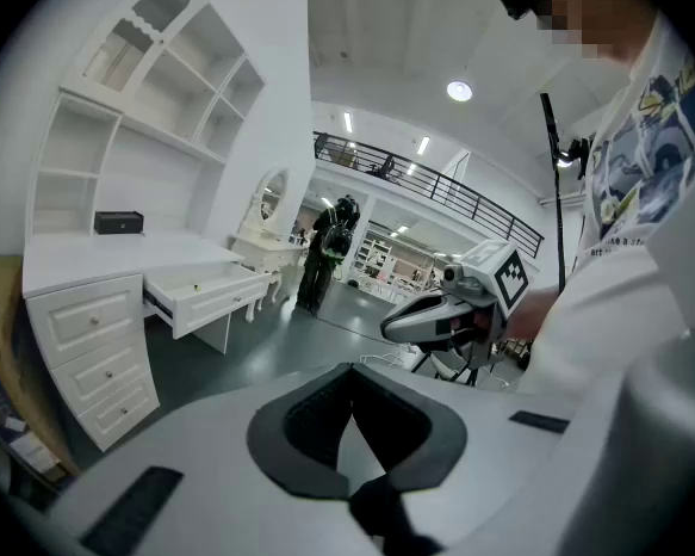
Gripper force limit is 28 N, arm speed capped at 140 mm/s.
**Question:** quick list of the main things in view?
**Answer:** White desk with shelves, dressing table, people, grippers, balcony railing, ceiling lights

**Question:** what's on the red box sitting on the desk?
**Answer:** The box on the desk is black, not red.

**Question:** Tell me the distance between the spot at 308,259 and the drawer at 204,295. (in meters)
**Answer:** 1.78 m

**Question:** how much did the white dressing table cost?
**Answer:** Can't tell the price from a photo.

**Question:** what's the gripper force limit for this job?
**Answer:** The gripper force limit is 28 N.

